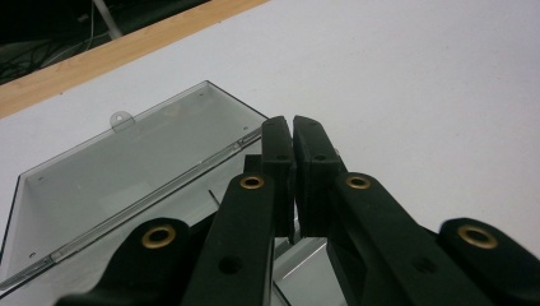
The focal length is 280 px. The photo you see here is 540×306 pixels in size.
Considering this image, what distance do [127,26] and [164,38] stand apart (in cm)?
140.5

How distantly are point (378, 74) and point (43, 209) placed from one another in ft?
1.06

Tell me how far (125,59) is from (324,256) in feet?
1.07

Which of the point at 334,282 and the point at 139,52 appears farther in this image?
the point at 139,52

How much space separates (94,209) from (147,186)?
0.04 m

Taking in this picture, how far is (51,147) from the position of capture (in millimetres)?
255

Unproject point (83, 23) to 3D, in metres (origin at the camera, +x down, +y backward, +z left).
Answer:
(-0.653, -1.382, 0.942)

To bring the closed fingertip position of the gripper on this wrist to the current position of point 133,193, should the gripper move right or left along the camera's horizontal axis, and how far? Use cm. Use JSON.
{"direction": "left", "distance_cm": 11.9}

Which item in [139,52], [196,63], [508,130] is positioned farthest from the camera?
[139,52]

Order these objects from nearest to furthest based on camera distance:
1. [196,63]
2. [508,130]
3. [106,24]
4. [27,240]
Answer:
1. [27,240]
2. [508,130]
3. [196,63]
4. [106,24]

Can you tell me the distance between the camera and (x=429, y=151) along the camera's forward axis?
22.6 cm

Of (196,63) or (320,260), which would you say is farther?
(196,63)

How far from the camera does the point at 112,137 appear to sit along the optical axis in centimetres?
25.5

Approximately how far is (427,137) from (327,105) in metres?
0.09

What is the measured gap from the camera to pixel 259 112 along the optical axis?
26.3cm

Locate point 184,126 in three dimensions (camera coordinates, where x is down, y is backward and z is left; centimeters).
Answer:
(-2.5, -25.8, 8.0)

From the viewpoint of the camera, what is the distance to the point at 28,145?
0.26m

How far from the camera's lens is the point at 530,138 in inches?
8.93

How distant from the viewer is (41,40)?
1328 millimetres

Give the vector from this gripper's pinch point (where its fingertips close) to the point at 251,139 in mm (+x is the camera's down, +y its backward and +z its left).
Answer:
(-11, -76, 22)

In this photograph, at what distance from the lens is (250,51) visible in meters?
0.32

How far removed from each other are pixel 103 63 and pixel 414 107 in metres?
0.36

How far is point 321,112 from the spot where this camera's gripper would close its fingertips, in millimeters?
157

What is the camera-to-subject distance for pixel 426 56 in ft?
0.97

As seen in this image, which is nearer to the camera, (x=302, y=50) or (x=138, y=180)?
(x=138, y=180)

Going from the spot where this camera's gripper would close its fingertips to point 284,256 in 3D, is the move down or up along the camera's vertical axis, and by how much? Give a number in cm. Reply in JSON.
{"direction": "down", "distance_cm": 6.6}

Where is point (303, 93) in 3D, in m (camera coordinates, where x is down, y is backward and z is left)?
(-0.059, -0.275, -0.033)
